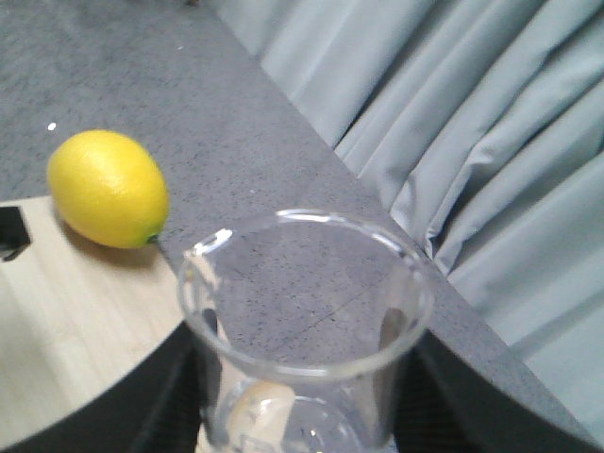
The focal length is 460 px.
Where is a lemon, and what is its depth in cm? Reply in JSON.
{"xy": [106, 181], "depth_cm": 27.7}
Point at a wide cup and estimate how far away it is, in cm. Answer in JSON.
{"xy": [315, 339], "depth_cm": 12.2}
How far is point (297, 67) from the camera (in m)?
0.68
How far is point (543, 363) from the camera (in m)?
0.54
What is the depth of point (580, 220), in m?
0.47
